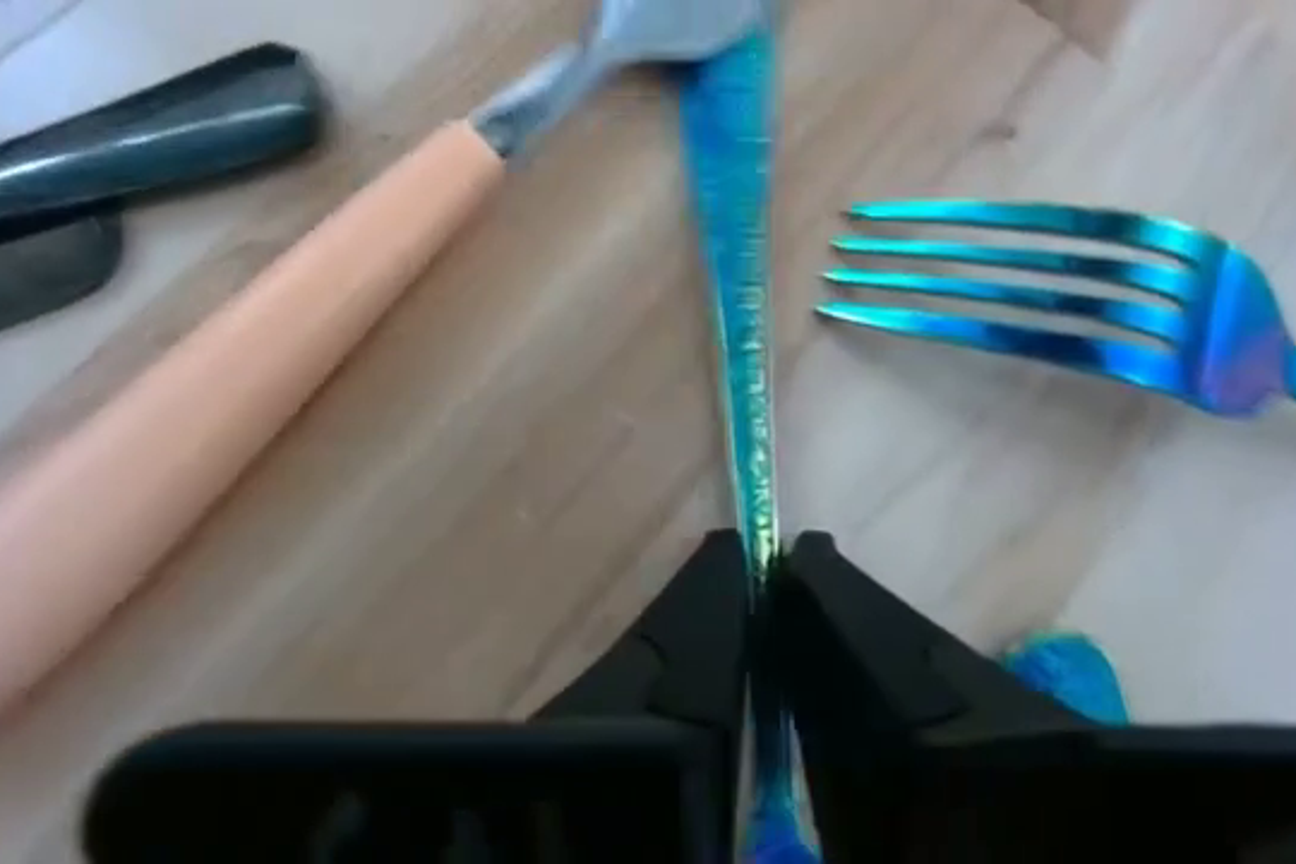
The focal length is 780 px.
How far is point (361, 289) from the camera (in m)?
0.096
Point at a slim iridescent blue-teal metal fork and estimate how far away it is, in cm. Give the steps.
Position in the image: (1220, 358)
Endpoints: (1131, 383), (1171, 222)
Size in pixels = sqrt((1171 - 1131)^2 + (383 - 222)^2) = 166 px
Real size: about 2.1 cm
Depth = focal length * real size / size in pixels = 780 * 2.1 / 166 = 9.9 cm
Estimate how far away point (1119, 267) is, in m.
0.100
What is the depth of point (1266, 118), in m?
0.128
